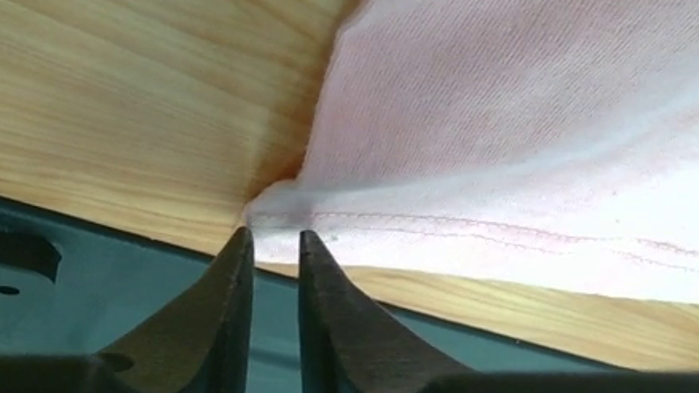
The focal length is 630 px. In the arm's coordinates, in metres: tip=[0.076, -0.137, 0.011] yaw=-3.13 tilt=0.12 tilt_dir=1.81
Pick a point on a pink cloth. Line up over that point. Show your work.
Pink cloth: at (549, 103)
Where the gripper would land: (273, 225)
Gap right in the image ~ 0.050 m
Gap up in the image ~ 0.048 m
Image right, in the arm's axes = (cos(yaw), sin(yaw)) = (cos(-3.13), sin(-3.13)) = (-1.000, -0.012)
Image up, in the arm's axes = (-sin(yaw), cos(yaw)) = (0.012, -1.000)
Move = gap right * image right + gap up * image up = 0.050 * (-1.000, -0.012) + 0.048 * (0.012, -1.000) = (-0.049, -0.049) m
New position = tip + move = (0.076, -0.137) + (-0.049, -0.049) = (0.027, -0.186) m
Distance to move = sqrt((-0.049)**2 + (-0.049)**2) = 0.069 m
Lined up already (within 0.02 m)? 0.069 >= 0.02, so no
